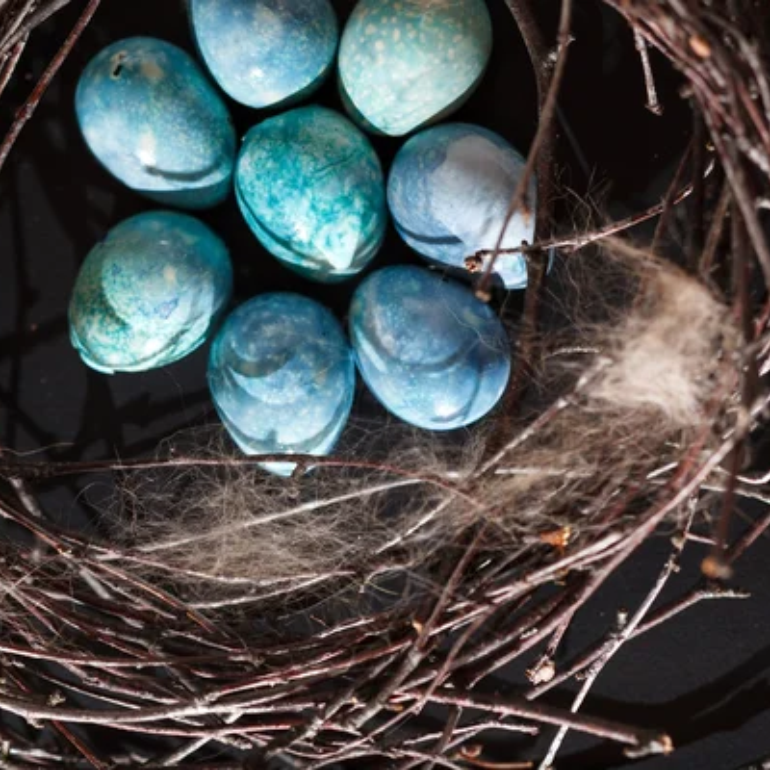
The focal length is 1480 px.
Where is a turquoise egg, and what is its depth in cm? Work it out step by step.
Location: (282, 378)
Edge pixels: (272, 295), (293, 470)
Span in pixels = √((293 - 272)² + (470 - 295)²) = 176 px
Physical span ≈ 5.4 cm
Depth = focal length · physical span / span in pixels = 1480 · 5.4 / 176 = 45.4 cm
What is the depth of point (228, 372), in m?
0.456
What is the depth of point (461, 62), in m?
0.443
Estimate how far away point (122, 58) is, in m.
0.457
